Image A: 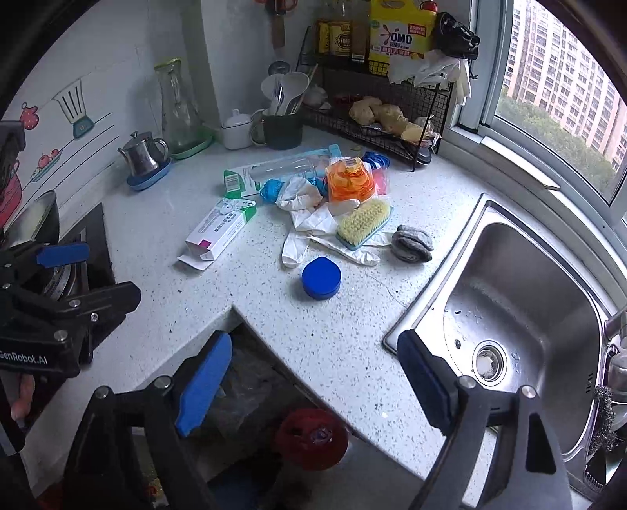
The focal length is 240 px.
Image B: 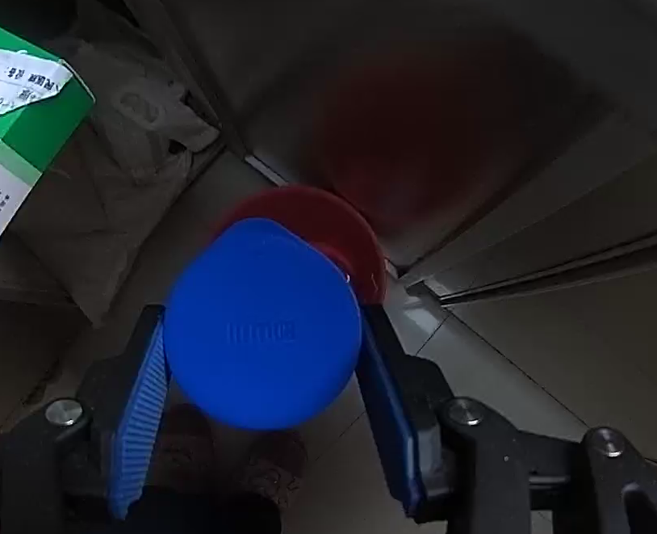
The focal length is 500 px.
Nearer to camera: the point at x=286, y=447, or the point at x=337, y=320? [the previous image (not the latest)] the point at x=337, y=320
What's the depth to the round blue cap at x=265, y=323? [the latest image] 0.100 m
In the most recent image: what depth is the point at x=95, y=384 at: 0.078 m
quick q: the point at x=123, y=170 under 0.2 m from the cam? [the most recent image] no
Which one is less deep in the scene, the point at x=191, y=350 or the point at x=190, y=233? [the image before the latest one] the point at x=191, y=350
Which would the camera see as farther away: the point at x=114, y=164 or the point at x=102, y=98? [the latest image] the point at x=114, y=164
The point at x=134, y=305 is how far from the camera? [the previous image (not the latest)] 0.108 m
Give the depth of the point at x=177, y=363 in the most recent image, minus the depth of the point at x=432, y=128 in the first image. -0.329 m
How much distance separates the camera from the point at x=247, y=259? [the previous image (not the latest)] 0.308 m
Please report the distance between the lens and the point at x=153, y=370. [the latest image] 0.091 m
